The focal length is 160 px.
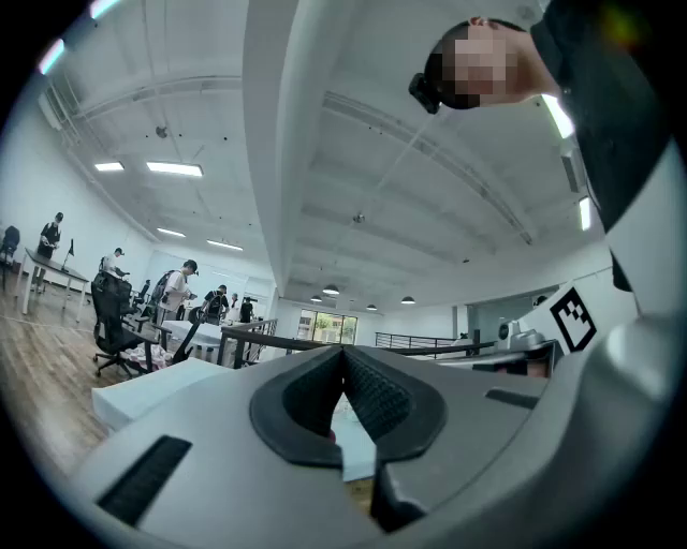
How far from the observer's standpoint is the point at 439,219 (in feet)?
10.949

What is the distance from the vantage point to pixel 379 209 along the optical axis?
3486mm

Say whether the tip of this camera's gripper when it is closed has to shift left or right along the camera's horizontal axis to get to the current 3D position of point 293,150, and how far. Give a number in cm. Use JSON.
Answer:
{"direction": "left", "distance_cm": 45.8}

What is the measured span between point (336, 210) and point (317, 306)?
477.8cm

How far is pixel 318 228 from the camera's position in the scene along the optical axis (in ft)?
14.737

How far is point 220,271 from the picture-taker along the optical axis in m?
4.943

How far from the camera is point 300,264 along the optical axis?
6.715 m

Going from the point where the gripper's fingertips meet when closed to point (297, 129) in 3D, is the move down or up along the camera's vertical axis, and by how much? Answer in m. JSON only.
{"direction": "up", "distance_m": 1.278}

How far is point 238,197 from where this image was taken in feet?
11.331

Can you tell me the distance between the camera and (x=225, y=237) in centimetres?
515.8

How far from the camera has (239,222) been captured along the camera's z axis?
452.4 cm

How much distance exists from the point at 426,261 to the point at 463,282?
1.601 metres

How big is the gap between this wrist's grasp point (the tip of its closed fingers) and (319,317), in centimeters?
744.7

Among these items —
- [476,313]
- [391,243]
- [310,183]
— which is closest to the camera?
[310,183]

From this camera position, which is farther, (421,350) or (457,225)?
(457,225)

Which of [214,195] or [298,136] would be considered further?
[214,195]

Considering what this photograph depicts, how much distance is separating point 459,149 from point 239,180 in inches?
160.81

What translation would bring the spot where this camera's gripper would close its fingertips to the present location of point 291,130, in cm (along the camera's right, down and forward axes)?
(-39.5, -114.1, 86.9)

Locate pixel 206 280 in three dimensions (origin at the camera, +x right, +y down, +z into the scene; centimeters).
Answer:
(-470.7, 32.1, 467.2)

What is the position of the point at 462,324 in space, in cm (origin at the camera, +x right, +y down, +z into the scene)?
(505.4, 224.1, 570.3)

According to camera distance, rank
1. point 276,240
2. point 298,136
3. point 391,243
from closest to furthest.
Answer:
point 298,136 < point 276,240 < point 391,243

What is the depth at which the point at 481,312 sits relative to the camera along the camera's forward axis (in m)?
5.468

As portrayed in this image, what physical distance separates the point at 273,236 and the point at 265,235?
0.103 m

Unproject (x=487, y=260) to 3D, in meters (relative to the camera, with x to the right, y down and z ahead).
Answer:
(5.007, -0.386, 4.432)

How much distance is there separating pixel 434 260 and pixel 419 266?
2.357 ft

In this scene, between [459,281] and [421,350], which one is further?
[459,281]

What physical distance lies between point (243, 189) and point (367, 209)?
9.637ft
